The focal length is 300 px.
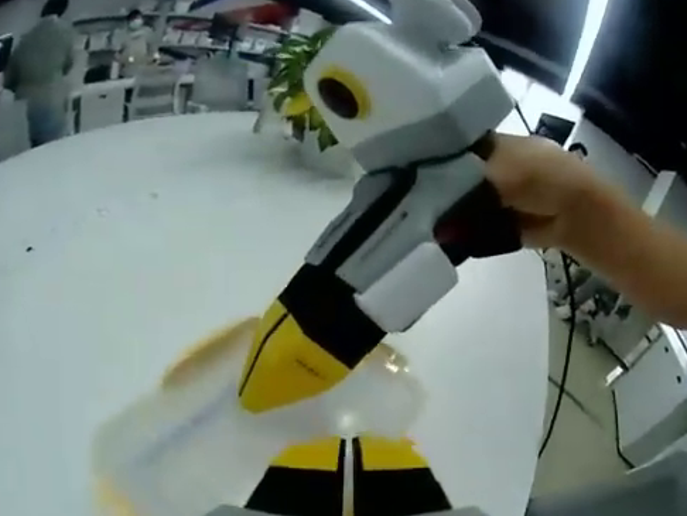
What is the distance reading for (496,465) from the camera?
0.643 ft

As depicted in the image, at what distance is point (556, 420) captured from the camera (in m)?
1.211

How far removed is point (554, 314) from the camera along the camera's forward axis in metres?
2.187

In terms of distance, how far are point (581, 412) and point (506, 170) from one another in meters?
2.201

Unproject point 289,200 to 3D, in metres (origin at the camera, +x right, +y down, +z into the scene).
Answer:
(-0.090, -0.097, 0.484)

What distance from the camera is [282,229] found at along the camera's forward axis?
0.400m

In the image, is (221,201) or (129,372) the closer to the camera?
(129,372)

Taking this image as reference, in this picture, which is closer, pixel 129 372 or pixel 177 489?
pixel 177 489

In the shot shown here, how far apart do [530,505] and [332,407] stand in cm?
23.1

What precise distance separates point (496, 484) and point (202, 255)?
378 mm

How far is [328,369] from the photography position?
0.096 metres

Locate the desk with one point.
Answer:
(86, 259)

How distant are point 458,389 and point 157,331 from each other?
0.951 ft

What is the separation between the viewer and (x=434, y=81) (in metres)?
0.084

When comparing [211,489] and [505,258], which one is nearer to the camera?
[211,489]

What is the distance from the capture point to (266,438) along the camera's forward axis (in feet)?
0.570

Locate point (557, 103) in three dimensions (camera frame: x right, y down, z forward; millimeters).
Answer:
(3176, -2495, 3214)

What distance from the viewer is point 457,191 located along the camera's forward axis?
95 millimetres

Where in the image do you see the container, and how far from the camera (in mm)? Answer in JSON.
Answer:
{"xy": [205, 437], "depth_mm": 159}
